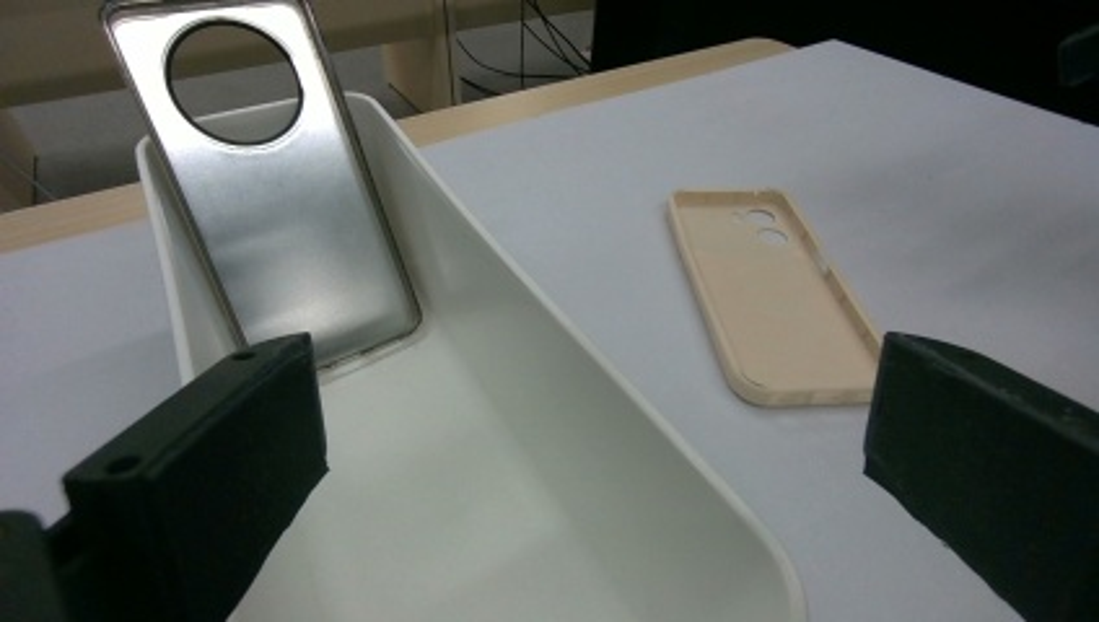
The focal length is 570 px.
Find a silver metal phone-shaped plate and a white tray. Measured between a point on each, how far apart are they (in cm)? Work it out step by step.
Silver metal phone-shaped plate: pixel (283, 216), depth ≈ 24.9 cm
White tray: pixel (517, 501), depth ≈ 21.5 cm
Difference across the image ≈ 15.6 cm
Depth difference = 24.9 - 21.5 = 3.4 cm
Distance = sqrt(difference across the image^2 + depth difference^2) = sqrt(15.6^2 + 3.4^2) = 16.0 cm
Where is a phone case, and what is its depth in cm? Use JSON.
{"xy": [794, 335], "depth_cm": 28.5}
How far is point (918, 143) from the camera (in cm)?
45.0
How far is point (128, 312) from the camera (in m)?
0.290
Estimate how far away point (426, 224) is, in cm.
23.9
